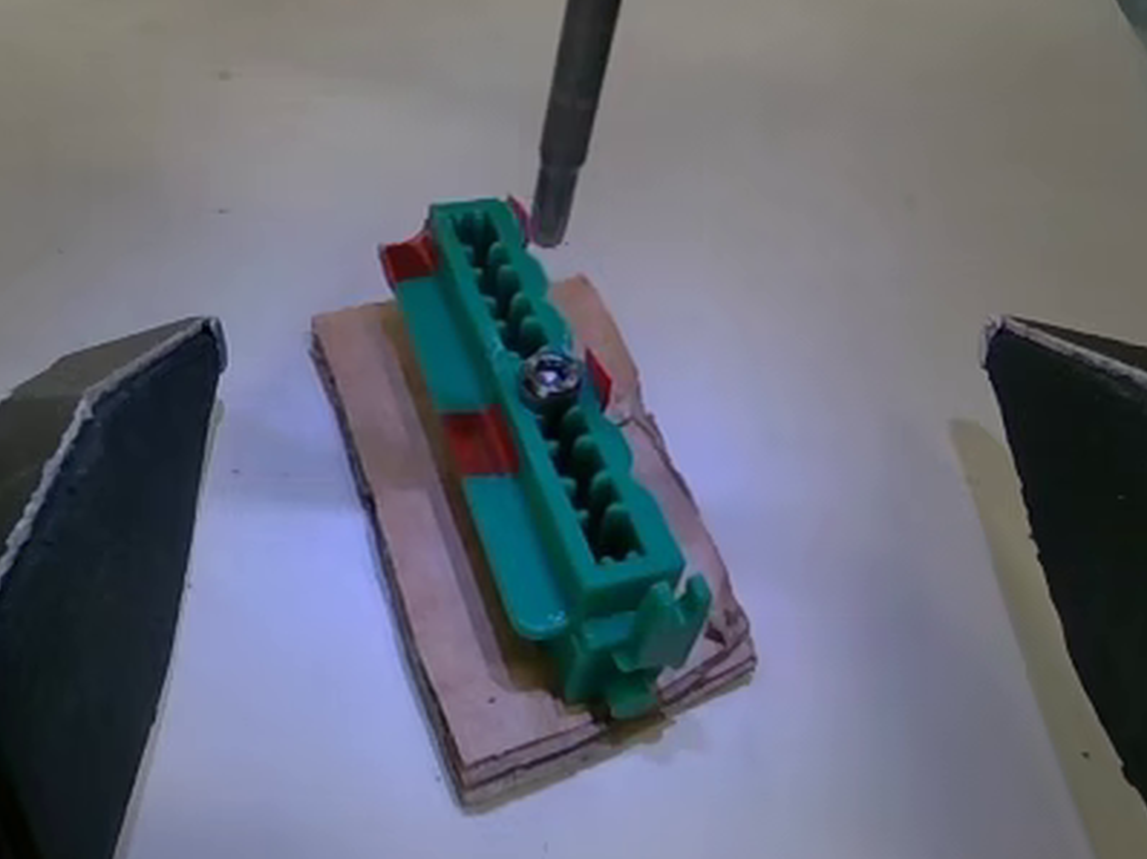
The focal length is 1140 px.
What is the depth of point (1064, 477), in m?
0.085
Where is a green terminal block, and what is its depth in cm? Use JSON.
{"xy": [586, 560], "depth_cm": 8.7}
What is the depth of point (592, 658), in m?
0.087
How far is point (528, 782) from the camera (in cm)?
8.8
